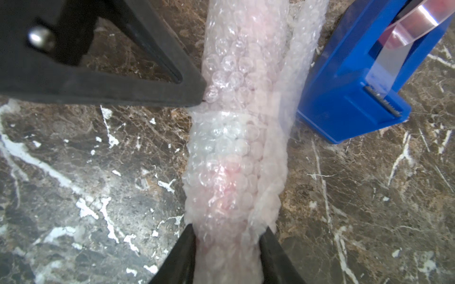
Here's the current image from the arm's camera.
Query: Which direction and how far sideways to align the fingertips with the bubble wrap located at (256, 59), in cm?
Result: right 1.7cm
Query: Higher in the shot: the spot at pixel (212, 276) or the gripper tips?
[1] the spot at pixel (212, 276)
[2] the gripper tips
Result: [2] the gripper tips
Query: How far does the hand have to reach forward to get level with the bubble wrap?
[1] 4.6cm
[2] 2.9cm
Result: [1] 4.6cm
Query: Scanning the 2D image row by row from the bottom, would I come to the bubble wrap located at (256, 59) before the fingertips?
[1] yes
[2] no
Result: [2] no
